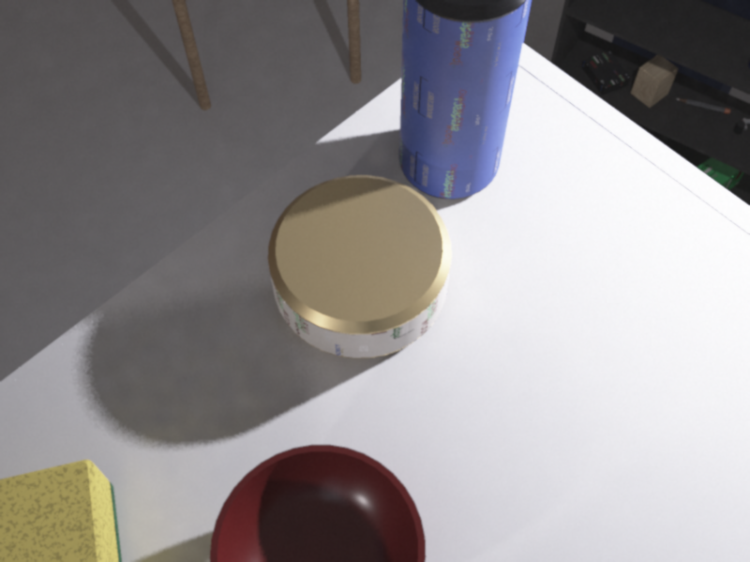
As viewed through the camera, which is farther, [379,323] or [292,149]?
[292,149]

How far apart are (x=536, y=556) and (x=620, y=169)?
0.686 feet

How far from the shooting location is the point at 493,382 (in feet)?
1.42

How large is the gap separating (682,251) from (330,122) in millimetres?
1870

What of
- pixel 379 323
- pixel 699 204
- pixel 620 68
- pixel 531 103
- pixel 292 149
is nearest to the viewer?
pixel 379 323

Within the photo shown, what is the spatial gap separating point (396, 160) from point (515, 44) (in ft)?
0.39

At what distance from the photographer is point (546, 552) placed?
0.40 m

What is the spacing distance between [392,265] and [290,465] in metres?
0.10

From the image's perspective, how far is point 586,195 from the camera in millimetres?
482

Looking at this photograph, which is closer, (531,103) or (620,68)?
(531,103)

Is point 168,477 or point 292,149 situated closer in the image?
point 168,477

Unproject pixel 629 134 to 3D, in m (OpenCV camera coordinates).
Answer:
(0.137, -0.079, 0.500)

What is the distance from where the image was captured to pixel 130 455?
417 mm

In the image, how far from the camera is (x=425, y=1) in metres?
0.37

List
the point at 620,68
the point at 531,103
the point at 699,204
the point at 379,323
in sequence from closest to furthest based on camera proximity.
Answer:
1. the point at 379,323
2. the point at 699,204
3. the point at 531,103
4. the point at 620,68

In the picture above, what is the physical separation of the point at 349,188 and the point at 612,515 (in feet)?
0.62

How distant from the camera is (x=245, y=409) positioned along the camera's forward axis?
42.7 cm

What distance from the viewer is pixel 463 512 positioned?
1.324 feet

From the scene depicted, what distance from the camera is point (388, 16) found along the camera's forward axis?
2.44 meters

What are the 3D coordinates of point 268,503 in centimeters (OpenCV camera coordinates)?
(-4.5, 9.4, 39.5)

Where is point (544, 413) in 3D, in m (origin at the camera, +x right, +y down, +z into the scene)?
(0.077, 0.061, 0.425)

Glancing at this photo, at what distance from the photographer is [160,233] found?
6.982ft

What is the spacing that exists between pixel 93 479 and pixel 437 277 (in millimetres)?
169
